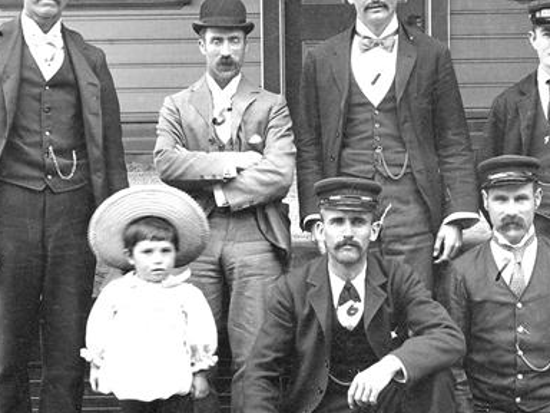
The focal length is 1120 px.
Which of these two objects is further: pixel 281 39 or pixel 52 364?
pixel 281 39

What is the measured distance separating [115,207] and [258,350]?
80cm

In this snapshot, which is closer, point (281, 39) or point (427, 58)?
point (427, 58)

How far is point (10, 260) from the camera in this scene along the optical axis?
14.9ft

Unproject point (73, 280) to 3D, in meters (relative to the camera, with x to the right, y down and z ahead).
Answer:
(-0.83, 0.30, 4.65)

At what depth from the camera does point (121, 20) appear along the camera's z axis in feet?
27.3

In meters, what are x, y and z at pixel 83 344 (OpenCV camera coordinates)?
(-0.81, 0.58, 4.76)

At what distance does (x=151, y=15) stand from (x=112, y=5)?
0.30 m

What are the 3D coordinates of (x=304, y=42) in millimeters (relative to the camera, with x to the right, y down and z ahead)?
(222, -1242, 8406)

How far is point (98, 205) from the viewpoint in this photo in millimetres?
4624

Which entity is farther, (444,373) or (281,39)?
(281,39)

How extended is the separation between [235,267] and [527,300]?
47.7 inches

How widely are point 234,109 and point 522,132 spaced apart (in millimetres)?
1230

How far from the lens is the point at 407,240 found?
184 inches

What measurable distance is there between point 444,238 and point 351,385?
823 mm

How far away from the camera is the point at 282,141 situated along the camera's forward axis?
4.73 m

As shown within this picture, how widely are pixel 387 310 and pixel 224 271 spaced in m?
0.76

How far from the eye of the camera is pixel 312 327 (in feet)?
14.6

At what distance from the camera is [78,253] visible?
4.63 metres

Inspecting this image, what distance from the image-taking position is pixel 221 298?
4761 millimetres

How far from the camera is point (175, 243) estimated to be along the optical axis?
4.43m
